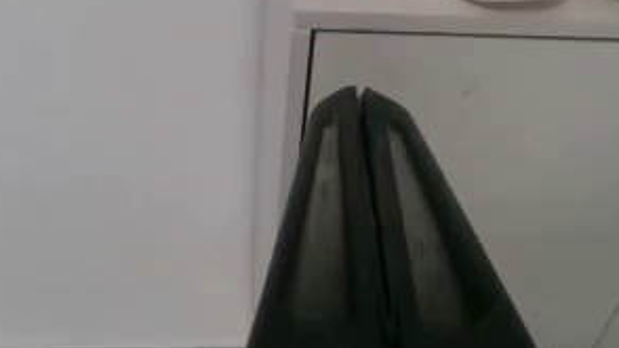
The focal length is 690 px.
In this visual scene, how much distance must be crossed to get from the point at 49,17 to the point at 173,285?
391 millimetres

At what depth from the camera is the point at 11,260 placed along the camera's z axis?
830 millimetres

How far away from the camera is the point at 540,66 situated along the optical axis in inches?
14.29

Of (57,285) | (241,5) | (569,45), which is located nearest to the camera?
(569,45)

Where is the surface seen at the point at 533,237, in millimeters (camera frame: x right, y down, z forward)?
(148, 42, 458)

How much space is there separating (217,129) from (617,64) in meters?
0.447

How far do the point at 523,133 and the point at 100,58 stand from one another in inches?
17.03

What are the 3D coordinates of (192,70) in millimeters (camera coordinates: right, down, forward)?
(-117, -103, 682)

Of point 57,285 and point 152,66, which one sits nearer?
point 152,66

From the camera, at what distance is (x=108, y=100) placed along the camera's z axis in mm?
695

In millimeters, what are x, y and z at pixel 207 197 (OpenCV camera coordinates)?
(-118, 26, 791)

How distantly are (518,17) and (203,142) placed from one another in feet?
1.487

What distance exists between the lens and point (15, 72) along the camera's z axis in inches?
26.17

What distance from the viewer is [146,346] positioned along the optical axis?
3.170 ft

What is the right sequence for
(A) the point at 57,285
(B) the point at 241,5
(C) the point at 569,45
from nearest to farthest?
(C) the point at 569,45 < (B) the point at 241,5 < (A) the point at 57,285

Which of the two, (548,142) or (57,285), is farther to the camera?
(57,285)

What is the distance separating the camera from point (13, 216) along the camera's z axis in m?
0.785

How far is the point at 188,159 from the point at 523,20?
1.565 feet

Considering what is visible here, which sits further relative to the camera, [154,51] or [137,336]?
[137,336]

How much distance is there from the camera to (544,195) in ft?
1.414

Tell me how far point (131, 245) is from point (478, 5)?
598 mm

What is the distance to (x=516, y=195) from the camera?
1.404ft

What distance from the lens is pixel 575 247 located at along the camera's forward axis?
1.548 feet
